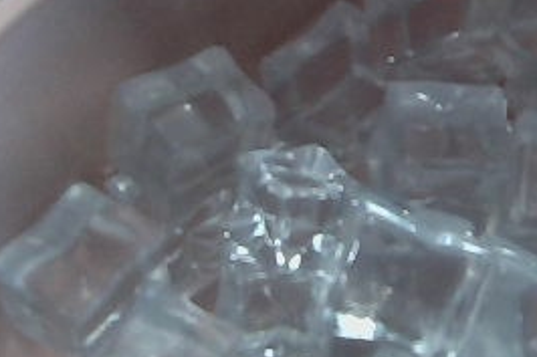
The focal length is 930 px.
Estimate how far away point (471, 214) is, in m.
0.168
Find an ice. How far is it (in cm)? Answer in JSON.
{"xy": [65, 275], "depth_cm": 16.9}
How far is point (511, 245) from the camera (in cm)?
16.7
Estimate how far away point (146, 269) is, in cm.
17.1
